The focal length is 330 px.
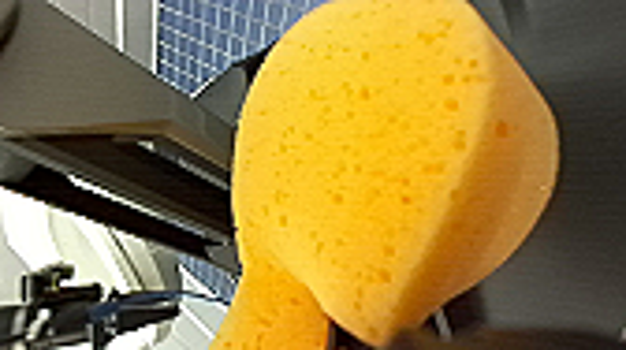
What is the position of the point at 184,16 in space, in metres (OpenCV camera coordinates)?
(-0.336, -0.453, 0.909)

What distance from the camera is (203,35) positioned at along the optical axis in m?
0.883

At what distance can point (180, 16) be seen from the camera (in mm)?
918

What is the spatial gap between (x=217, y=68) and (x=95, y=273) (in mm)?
598

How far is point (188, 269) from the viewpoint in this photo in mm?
1314

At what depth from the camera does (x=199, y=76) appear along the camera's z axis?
942 mm

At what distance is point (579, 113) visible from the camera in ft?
0.781

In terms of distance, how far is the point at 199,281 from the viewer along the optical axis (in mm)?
1279

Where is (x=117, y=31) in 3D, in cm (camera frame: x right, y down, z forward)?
(-53.7, -42.2, 93.1)

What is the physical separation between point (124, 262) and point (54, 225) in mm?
353

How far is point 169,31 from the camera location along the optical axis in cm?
97.0

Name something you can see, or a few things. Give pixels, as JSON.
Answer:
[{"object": "orange sponge", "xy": [393, 169]}]

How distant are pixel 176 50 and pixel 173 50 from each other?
1.9cm

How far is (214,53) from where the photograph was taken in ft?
2.891
